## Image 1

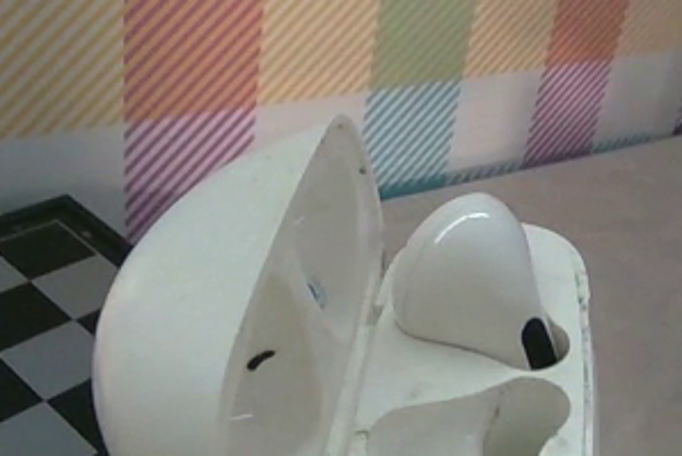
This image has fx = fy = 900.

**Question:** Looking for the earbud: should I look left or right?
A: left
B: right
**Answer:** B

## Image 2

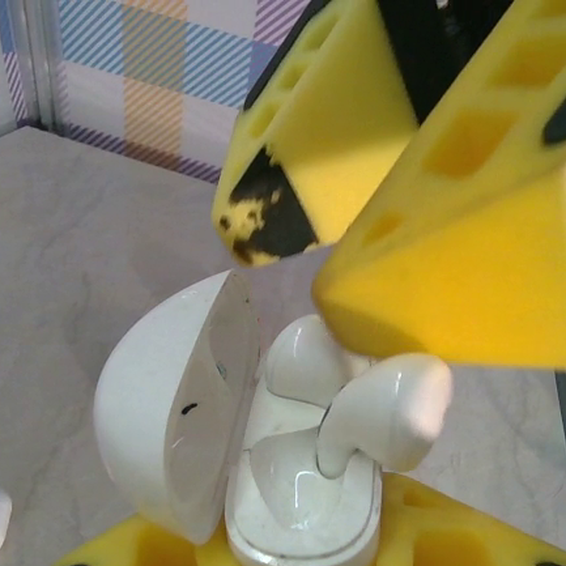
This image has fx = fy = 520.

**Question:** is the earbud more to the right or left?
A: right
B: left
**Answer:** A

